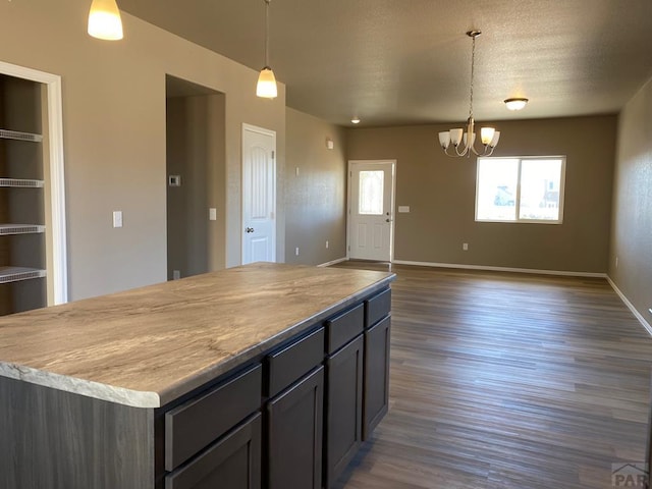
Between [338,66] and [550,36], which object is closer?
[550,36]

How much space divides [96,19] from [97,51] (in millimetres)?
1727

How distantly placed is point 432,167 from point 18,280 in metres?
7.60

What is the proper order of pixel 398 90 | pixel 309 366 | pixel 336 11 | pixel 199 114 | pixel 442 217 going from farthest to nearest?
pixel 442 217
pixel 398 90
pixel 199 114
pixel 336 11
pixel 309 366

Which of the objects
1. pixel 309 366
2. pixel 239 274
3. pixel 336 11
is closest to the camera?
pixel 309 366

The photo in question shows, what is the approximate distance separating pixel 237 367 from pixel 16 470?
0.65 meters

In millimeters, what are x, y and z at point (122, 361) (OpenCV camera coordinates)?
(-520, 299, 1230)

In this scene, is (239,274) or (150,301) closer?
(150,301)

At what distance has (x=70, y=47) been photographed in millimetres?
3293

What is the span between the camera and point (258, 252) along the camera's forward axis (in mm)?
5625

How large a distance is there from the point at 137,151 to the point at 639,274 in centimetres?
548

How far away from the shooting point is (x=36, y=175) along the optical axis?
3273mm

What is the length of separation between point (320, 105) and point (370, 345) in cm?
568

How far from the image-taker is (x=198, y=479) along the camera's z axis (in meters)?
1.20

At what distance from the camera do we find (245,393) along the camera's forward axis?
1385 mm

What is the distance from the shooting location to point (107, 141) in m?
3.62

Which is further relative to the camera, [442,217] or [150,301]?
[442,217]

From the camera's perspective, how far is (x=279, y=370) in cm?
155

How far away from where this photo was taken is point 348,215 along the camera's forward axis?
10109mm

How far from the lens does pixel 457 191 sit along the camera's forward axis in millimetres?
9234

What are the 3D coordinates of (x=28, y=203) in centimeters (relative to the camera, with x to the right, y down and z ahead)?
(-207, -29, 334)

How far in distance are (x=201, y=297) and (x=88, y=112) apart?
7.19 feet

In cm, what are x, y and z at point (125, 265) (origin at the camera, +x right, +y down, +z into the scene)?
(-159, 17, 382)
